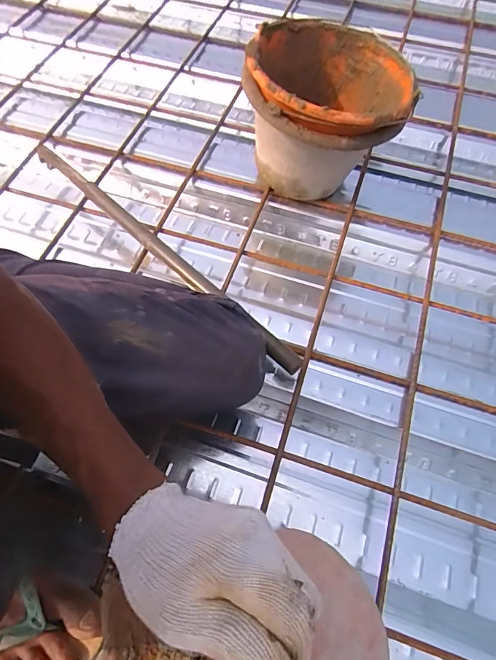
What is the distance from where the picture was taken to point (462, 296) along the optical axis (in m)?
0.713

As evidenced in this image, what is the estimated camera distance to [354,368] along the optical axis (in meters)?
0.585

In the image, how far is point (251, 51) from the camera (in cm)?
60.0

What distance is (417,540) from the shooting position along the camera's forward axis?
0.529 m

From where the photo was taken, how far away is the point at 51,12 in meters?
1.027

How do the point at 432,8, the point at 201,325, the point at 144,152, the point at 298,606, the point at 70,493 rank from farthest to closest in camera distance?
the point at 432,8
the point at 144,152
the point at 70,493
the point at 201,325
the point at 298,606

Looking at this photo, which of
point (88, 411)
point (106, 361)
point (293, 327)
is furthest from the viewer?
point (293, 327)

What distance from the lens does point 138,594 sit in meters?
0.246

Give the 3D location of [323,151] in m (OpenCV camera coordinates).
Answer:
(0.110, -0.260, 0.602)

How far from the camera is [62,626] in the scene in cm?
42.1

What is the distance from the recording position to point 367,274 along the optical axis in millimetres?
738

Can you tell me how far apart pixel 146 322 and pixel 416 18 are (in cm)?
109.9

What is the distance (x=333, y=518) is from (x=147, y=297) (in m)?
0.372

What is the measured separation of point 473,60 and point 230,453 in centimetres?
105.7

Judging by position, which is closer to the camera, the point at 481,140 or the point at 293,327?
the point at 293,327

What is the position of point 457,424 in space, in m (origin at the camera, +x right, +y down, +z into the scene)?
(0.280, 0.126, 0.553)

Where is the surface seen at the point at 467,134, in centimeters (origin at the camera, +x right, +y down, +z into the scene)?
(44.3, -39.5, 83.6)

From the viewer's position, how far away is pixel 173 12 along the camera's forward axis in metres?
1.125

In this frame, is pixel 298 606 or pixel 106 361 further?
pixel 106 361

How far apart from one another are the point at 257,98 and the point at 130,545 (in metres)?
0.567

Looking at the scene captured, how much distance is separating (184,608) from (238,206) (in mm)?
655

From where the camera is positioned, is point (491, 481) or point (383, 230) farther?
point (383, 230)

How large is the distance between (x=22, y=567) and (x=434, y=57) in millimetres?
1288
